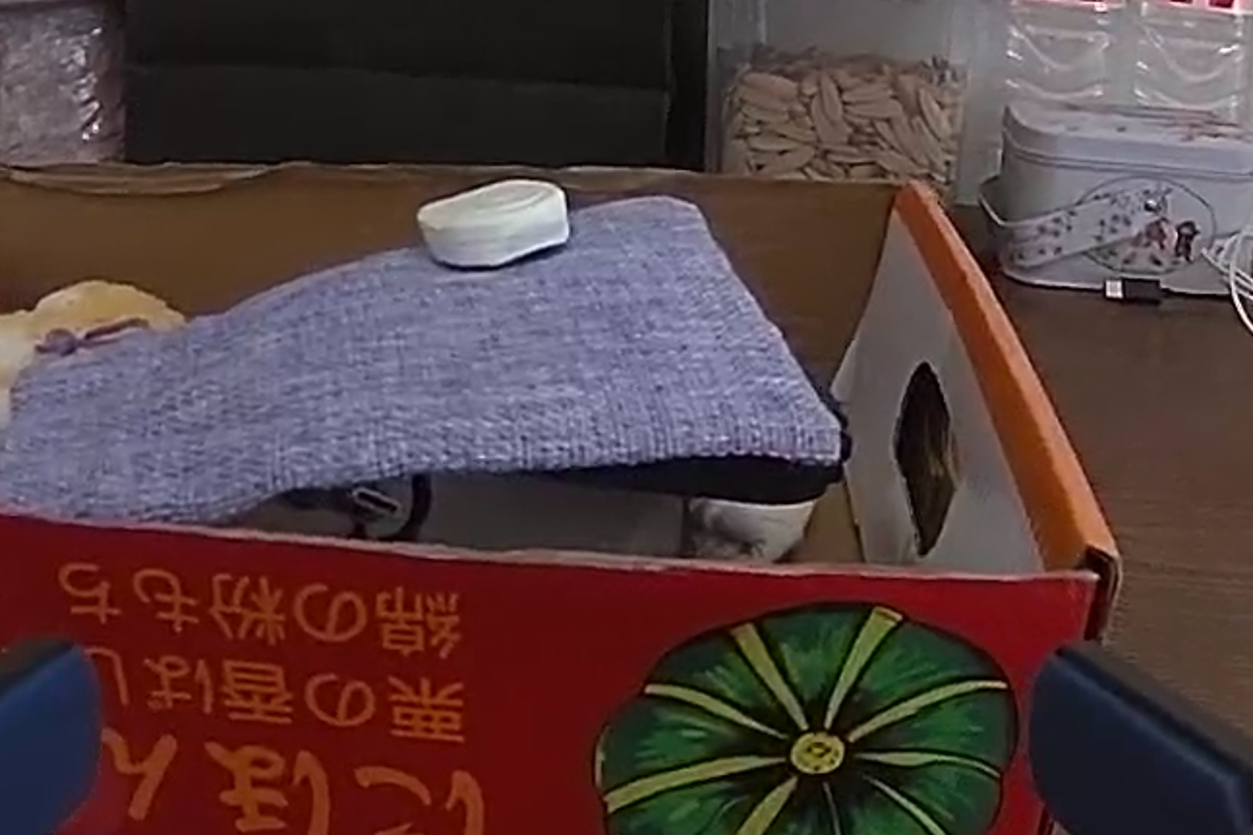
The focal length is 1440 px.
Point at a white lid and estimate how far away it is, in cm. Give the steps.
Location: (507, 221)
Endpoints: (426, 245), (567, 204)
Size in the image = √((567 - 426)² + (245 - 204)²) = 147 px
True size ≈ 2.8 cm
Distance = focal length · true size / size in the image = 1440 · 2.8 / 147 = 27.4 cm
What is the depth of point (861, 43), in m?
0.572
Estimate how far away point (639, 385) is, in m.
0.228
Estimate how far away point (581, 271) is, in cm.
26.4
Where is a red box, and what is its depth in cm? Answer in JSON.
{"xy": [378, 727], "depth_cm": 19.9}
